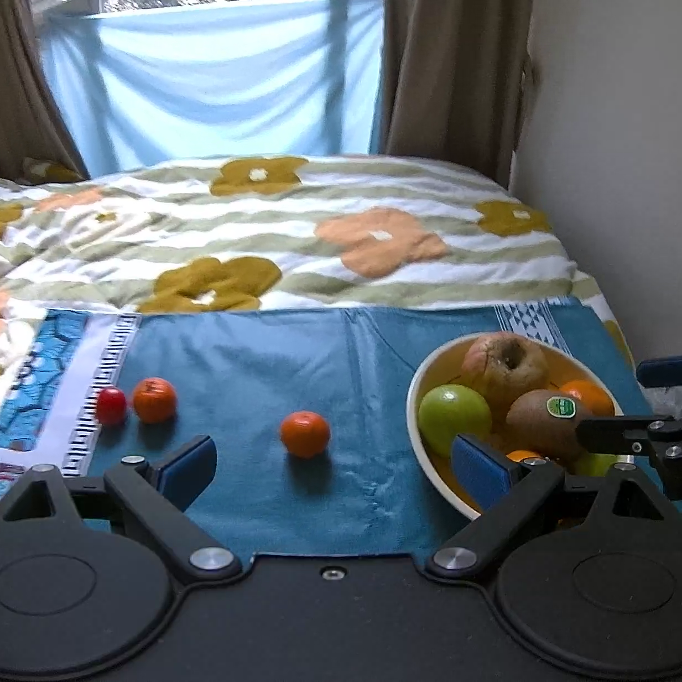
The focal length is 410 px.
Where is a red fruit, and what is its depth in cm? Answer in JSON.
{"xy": [112, 401], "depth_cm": 31.1}
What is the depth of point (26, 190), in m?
1.06
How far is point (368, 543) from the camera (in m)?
0.26
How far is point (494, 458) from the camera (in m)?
0.11
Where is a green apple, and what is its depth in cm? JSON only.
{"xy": [449, 411], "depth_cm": 28.2}
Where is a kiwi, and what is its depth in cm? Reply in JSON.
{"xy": [541, 421], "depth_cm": 25.2}
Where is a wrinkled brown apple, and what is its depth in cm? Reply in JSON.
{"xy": [505, 365], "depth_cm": 29.9}
